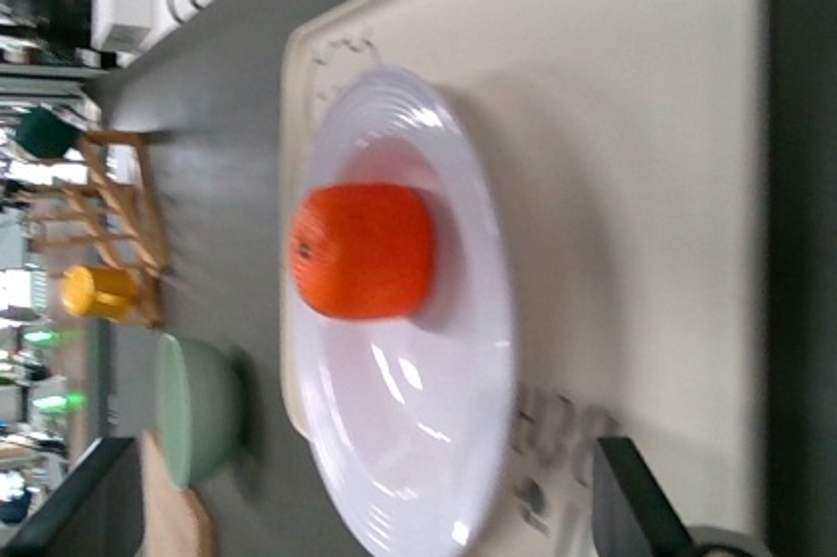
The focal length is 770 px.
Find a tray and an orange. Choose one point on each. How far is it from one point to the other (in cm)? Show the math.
Tray: at (635, 131), depth ≈ 25.3 cm
Orange: at (359, 248), depth ≈ 33.9 cm
Difference in the image plane ≈ 10.6 cm
Depth difference = 33.9 − 25.3 = 8.6 cm
Distance = √(difference in the image plane² + depth difference²) = √(10.6² + 8.6²) = 13.6 cm
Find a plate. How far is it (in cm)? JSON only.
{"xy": [437, 450], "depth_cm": 35.8}
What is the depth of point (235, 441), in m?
0.67
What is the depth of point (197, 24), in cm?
83.6
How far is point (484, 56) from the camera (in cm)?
33.1
